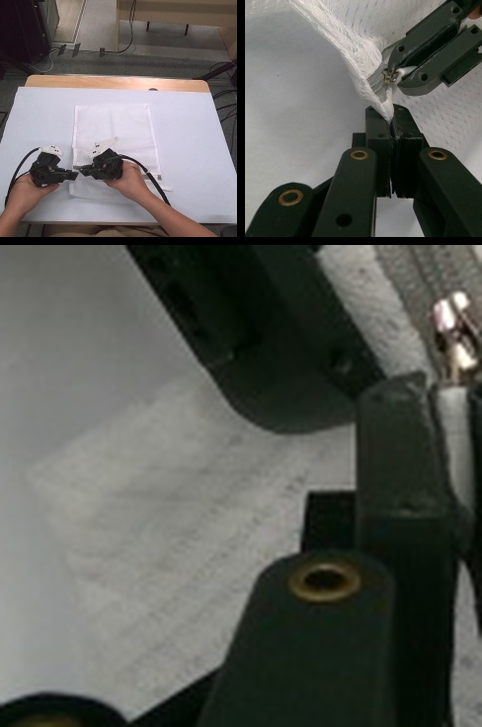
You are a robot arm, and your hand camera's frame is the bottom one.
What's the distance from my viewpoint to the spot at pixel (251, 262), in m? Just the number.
0.104
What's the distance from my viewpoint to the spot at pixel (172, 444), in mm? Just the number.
168
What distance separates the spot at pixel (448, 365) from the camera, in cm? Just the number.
9.9
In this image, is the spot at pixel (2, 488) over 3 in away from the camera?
Yes
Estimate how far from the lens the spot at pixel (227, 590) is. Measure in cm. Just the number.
15.1
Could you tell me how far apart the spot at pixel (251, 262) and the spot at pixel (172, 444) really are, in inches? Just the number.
2.7
